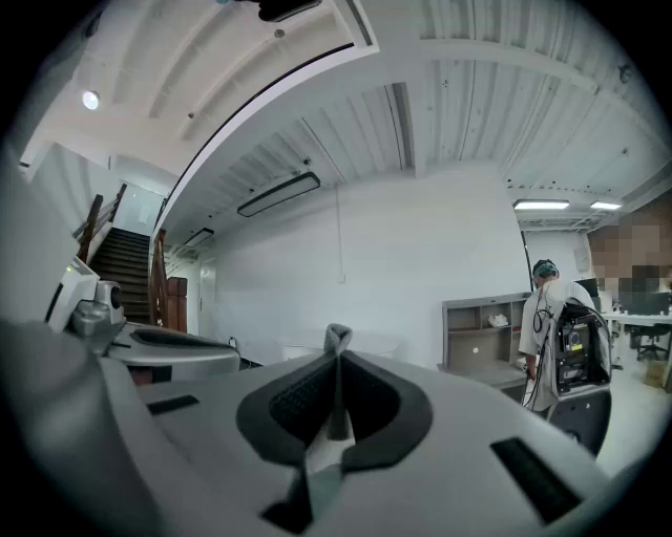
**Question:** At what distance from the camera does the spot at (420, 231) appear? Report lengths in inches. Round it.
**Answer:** 59

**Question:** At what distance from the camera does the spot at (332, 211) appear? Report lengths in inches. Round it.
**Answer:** 77

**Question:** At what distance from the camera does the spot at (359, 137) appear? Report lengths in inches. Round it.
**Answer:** 51

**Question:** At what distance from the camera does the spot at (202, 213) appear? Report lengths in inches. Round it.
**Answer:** 85

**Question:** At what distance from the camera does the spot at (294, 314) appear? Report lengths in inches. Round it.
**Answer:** 78

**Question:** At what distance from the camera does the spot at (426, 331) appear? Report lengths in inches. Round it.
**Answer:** 53

